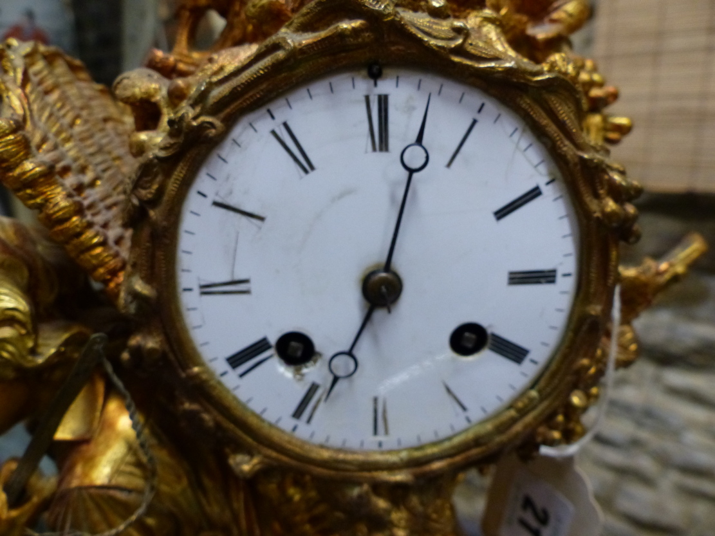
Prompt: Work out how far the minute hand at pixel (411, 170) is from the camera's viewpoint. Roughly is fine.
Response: It's about 17 centimeters away.

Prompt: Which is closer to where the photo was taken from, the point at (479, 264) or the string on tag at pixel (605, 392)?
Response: That would be the point at (479, 264).

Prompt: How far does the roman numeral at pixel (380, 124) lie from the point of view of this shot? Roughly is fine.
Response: It's 17 centimeters away.

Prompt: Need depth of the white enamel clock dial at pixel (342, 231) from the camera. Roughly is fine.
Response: The white enamel clock dial at pixel (342, 231) sits about 17 centimeters away.

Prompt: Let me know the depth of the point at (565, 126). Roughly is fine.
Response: The camera is 17 centimeters from the point at (565, 126).

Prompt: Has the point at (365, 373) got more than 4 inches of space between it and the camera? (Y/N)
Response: Y

